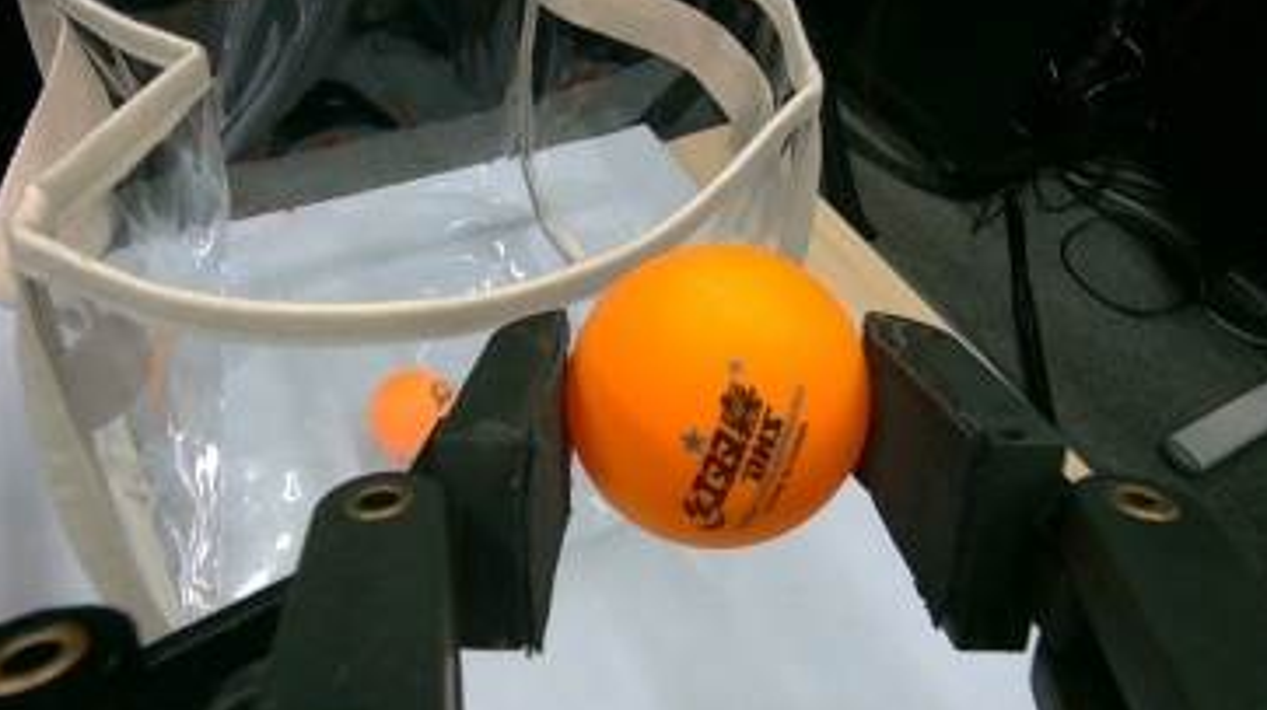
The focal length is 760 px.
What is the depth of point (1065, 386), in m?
1.305
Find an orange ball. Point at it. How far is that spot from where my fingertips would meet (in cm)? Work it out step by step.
Where the fingertips would meet: pixel (713, 371), depth ≈ 11.2 cm
Orange ball: pixel (414, 393), depth ≈ 33.3 cm
Forward = object depth - fingertip depth = 33.3 - 11.2 = 22.1 cm
Right of the fingertips ≈ -11.3 cm
Down from the fingertips ≈ 2.3 cm
Straight-line distance = √(forward² + right² + down²) = √(22.1² + (-11.3)² + 2.3²) = 24.9 cm
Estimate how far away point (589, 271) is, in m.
0.161
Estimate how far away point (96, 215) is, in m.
0.172
